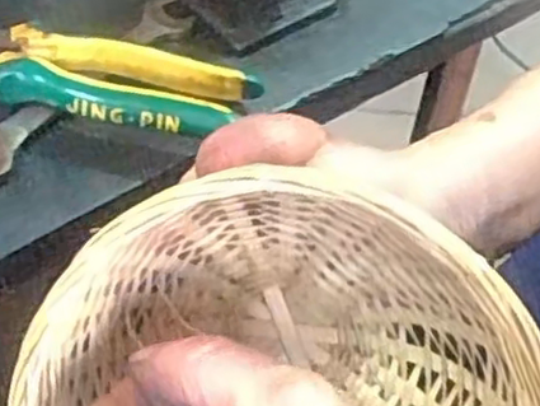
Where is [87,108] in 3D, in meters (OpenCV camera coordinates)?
(-0.087, -0.045, 0.402)

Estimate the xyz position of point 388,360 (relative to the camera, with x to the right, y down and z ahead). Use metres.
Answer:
(0.040, 0.053, 0.299)

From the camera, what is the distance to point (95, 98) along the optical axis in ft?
1.32

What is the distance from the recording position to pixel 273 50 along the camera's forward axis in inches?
19.09

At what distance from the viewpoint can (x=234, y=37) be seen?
0.48m

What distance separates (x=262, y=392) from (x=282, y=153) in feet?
0.27

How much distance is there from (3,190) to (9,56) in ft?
0.23

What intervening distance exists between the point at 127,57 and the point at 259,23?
9.8 cm

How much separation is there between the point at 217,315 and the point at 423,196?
0.08 meters

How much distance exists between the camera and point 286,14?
19.82 inches

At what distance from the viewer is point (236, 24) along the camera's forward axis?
1.609ft

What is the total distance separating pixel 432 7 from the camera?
548mm

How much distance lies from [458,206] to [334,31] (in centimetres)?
24.1

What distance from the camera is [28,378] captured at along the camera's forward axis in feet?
0.71

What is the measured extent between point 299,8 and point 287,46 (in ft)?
0.11

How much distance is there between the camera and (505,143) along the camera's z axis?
1.005 ft

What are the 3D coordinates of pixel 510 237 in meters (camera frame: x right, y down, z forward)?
(0.084, 0.012, 0.306)

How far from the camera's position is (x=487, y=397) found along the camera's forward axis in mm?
267
